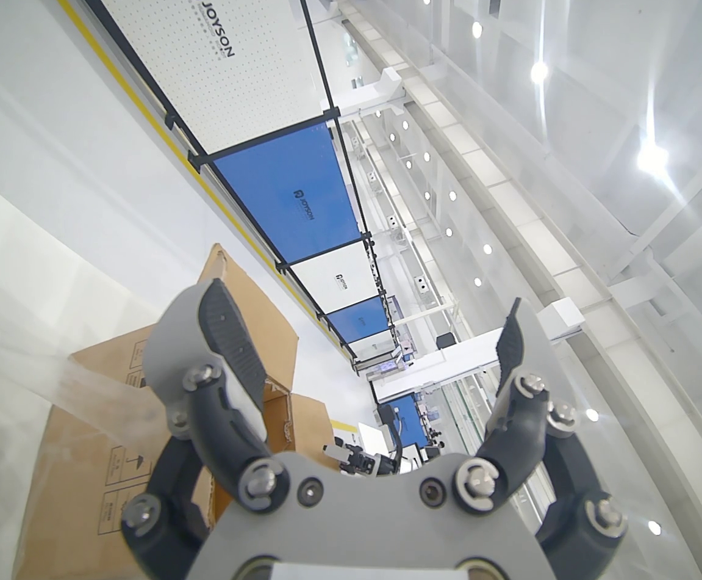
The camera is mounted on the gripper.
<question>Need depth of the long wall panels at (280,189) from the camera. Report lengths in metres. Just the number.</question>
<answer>2.59</answer>
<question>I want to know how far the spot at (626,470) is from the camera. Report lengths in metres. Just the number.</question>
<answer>4.25</answer>
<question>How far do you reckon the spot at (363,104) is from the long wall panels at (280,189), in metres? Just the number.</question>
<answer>5.79</answer>
